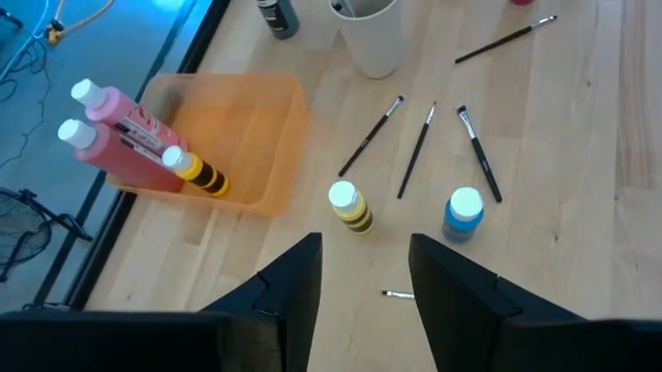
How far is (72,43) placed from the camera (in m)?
2.300

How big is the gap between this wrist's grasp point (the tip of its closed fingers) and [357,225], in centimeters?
26.0

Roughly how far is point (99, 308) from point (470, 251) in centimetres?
49.7

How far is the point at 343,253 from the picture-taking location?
402mm

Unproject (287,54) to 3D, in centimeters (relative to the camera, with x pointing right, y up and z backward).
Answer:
(-7.7, 22.1, -54.5)

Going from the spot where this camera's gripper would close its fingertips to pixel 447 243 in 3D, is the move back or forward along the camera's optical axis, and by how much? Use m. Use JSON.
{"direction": "forward", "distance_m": 0.266}

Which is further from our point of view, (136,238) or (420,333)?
(136,238)

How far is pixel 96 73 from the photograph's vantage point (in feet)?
6.928

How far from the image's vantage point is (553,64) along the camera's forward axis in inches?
16.47

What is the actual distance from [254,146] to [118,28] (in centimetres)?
242.1

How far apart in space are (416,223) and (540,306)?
13.25 inches

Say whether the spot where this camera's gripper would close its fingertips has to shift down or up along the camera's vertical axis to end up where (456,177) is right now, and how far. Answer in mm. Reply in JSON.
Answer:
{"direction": "up", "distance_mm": 34}

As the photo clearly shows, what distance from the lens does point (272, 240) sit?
43.3 cm

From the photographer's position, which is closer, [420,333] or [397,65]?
[420,333]

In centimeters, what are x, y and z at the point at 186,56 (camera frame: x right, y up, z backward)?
(-25.7, 23.2, -57.9)

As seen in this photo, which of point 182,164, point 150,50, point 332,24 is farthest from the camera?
point 150,50

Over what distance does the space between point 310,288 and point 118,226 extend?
20.98 inches

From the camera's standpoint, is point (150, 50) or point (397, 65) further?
point (150, 50)

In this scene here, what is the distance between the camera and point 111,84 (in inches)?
80.22

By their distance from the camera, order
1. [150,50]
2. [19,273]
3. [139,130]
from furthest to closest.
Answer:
[150,50] > [19,273] > [139,130]

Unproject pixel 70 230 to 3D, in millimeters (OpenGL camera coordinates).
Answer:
(-1263, -200, -1587)

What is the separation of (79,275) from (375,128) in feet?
1.548

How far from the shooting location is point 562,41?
0.426m

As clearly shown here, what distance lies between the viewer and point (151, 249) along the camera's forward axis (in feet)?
1.565

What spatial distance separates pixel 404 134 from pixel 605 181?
224 mm

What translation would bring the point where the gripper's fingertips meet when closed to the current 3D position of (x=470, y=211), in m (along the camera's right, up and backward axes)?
(0.106, 0.000, -0.175)

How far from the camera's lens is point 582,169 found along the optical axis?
1.198 ft
